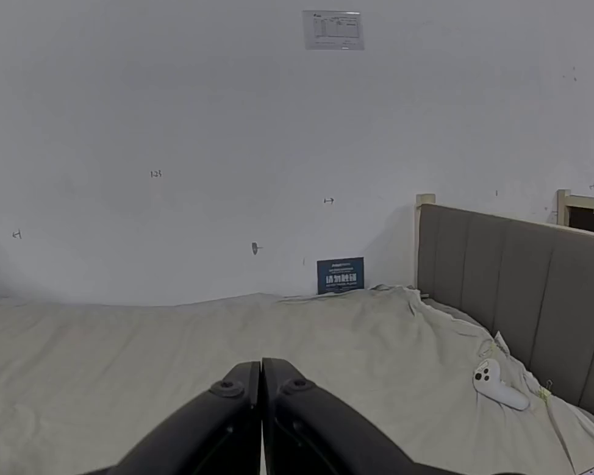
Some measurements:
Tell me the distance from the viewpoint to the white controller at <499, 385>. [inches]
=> about 21.4 inches
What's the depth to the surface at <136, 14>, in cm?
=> about 101.9 centimeters
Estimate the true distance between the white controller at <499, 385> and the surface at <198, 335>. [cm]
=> about 74.9 centimeters
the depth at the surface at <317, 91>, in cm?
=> about 117.0 centimeters
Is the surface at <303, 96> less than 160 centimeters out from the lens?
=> yes
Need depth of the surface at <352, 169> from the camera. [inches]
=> about 48.6 inches
